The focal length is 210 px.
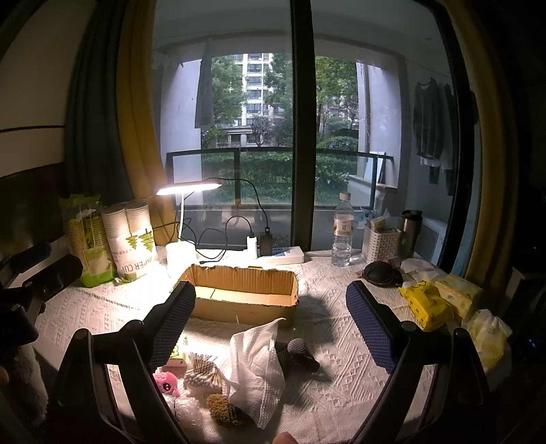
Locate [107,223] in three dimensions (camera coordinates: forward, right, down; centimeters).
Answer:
(43.1, -42.7, 0.0)

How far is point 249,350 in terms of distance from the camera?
28.6 centimetres

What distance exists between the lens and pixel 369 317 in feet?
0.273

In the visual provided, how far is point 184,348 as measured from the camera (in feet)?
1.049

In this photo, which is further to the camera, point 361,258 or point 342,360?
point 361,258

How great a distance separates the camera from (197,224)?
751 millimetres

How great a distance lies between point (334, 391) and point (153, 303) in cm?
43.2

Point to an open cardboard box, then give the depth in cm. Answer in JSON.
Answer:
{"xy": [242, 294], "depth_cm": 49.3}

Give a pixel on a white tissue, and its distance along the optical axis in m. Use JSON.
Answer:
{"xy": [258, 365], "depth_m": 0.264}

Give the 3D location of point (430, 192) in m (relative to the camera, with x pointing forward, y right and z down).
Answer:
(1.535, 1.500, -0.289)

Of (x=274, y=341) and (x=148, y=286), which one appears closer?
(x=274, y=341)

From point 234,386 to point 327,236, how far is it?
67.3 cm

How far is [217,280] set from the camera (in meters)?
0.500

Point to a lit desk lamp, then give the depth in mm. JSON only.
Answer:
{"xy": [189, 188], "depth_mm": 440}

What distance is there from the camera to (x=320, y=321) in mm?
400

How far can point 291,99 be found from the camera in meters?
0.661

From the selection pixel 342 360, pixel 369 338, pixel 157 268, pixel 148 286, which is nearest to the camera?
pixel 369 338

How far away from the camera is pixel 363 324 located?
88 millimetres

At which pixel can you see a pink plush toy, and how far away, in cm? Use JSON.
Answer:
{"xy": [166, 379], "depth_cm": 22.1}

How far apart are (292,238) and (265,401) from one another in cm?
60.0

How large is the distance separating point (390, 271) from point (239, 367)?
44.3 cm
